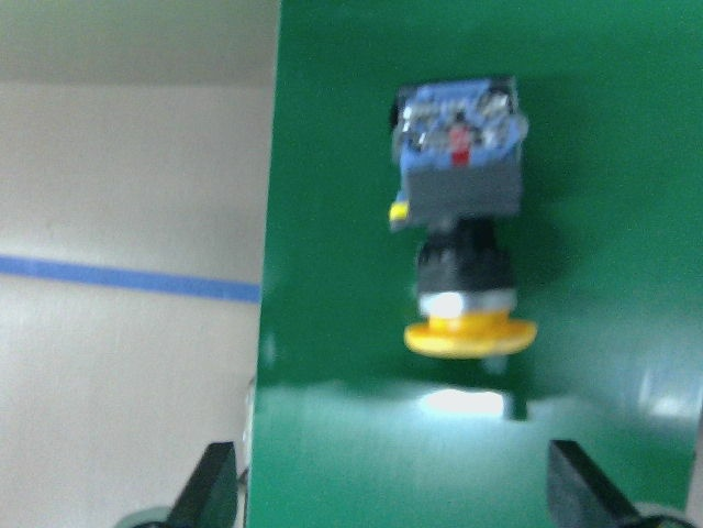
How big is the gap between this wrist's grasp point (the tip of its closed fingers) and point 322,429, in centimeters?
3.1

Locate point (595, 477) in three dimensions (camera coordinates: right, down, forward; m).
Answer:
(0.058, 0.052, 0.123)

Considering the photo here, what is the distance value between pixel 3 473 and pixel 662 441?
318 mm

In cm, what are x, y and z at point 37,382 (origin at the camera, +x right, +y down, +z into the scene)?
(-16.9, 6.3, 26.9)

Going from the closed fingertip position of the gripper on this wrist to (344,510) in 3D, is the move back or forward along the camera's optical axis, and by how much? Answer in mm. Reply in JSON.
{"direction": "forward", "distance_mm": 22}

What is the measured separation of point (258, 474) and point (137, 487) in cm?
12.5

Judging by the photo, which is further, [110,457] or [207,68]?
[110,457]

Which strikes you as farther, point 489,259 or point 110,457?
point 110,457

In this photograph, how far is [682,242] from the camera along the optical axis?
161 millimetres

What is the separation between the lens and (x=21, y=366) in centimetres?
26.9

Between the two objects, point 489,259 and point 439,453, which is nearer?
point 489,259

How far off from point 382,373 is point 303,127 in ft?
0.288

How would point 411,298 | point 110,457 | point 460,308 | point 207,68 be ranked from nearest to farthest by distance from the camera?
point 460,308, point 411,298, point 207,68, point 110,457

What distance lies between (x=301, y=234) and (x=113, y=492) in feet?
0.649

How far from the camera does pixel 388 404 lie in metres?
0.176

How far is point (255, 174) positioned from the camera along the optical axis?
0.247 meters

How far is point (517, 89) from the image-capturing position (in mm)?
162

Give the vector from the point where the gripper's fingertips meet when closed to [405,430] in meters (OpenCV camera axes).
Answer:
(0.005, 0.000, 0.016)

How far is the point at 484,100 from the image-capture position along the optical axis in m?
0.151

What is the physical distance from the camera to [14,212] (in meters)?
0.261

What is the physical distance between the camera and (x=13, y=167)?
0.849 ft

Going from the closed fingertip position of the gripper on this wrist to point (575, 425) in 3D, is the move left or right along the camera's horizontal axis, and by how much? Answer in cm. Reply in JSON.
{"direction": "right", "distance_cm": 6.1}

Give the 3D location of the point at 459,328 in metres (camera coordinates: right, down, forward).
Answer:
(0.031, 0.019, 0.152)

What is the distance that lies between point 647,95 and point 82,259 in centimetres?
25.7

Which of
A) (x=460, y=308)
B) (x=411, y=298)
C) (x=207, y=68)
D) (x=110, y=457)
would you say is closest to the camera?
(x=460, y=308)

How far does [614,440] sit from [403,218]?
0.103 metres

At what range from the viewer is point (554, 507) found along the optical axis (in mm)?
142
